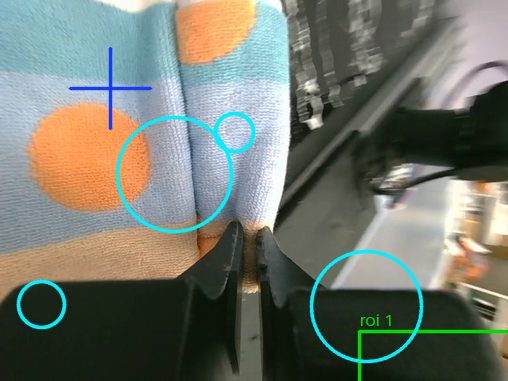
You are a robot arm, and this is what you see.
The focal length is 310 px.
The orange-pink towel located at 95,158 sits 127 mm from the camera.
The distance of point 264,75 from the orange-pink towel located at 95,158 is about 78 mm.
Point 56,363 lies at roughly 29 mm from the camera.
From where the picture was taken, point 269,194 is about 136 mm away.
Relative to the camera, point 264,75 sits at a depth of 129 mm.
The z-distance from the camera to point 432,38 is 438 mm.
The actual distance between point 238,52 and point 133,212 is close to 83 mm.
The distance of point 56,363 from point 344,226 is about 315 mm.
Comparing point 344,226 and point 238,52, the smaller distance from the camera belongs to point 238,52.
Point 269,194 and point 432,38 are 450 mm apart.
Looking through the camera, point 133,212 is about 139 mm away.
